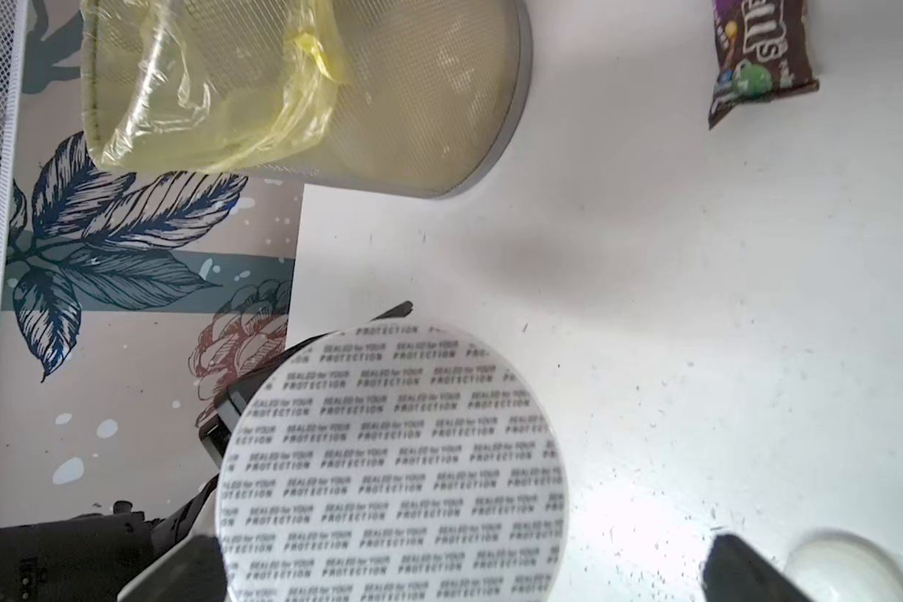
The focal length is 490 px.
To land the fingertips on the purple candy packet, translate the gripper 16.9 cm to the right, 9.7 cm up and 26.0 cm forward.
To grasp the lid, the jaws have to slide left.
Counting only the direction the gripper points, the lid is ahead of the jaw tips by 1.9 cm.
